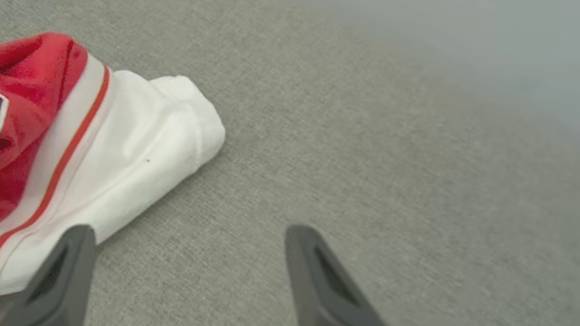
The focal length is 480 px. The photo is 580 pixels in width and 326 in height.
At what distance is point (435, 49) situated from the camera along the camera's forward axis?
1.706 ft

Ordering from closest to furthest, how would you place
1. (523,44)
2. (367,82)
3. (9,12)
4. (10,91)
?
(10,91), (9,12), (367,82), (523,44)

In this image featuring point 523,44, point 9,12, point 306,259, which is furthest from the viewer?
point 523,44

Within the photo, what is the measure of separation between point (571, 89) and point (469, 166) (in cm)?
24.9

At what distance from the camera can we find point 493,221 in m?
0.282

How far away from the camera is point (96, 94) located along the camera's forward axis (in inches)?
8.07

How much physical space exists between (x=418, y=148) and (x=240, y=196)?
0.375ft

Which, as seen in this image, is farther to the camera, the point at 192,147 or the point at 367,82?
the point at 367,82

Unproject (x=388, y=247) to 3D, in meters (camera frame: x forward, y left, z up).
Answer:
(0.250, -0.048, -0.043)

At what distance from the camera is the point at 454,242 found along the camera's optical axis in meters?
0.265

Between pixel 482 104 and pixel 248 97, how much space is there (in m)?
0.159

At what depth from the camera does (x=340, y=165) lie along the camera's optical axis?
271mm

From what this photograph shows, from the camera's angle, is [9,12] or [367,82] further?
[367,82]

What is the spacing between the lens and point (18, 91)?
176mm

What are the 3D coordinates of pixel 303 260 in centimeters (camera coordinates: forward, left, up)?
(9.6, -0.3, -1.9)

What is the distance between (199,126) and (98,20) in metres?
0.113

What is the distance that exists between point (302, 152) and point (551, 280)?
0.469ft

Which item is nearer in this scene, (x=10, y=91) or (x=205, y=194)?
(x=10, y=91)

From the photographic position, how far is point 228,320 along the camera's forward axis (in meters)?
0.204

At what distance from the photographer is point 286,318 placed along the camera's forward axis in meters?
0.213

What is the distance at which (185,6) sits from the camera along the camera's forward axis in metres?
0.313

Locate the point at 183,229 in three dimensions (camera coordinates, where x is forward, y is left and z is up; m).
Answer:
(0.221, 0.050, -0.032)

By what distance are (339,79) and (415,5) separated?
22.7 centimetres
